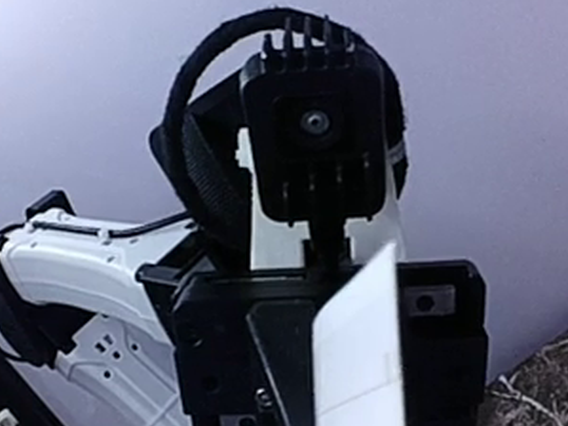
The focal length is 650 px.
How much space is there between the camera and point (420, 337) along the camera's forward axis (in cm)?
21.6

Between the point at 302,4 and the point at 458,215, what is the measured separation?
27.7cm

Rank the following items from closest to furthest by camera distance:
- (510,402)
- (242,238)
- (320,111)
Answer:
(320,111), (242,238), (510,402)

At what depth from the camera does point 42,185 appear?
672 millimetres

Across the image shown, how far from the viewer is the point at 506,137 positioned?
0.672m

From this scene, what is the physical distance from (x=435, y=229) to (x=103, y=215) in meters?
0.357

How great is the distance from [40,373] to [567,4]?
2.402 feet

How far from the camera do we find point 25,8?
0.628m

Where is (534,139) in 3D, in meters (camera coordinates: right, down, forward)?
(0.273, -0.080, 0.673)

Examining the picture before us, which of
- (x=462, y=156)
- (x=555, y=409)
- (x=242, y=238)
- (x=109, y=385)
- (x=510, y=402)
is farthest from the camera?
(x=462, y=156)

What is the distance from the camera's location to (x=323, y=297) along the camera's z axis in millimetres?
190

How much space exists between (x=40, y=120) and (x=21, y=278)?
0.843 ft

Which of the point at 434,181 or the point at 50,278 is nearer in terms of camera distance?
the point at 50,278

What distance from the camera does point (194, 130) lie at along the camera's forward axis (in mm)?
261

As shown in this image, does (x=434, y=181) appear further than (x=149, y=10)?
Yes

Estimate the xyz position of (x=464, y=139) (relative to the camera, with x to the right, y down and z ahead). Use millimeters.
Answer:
(191, -78, 671)

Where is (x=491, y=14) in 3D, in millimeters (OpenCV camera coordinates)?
(219, -210, 645)

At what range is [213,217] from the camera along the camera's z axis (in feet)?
0.909

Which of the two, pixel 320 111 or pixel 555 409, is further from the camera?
pixel 555 409

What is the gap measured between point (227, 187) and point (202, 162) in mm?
15

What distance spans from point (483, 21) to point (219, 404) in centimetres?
55.7

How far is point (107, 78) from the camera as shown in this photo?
2.127ft

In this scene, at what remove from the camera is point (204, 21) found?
63.9 centimetres
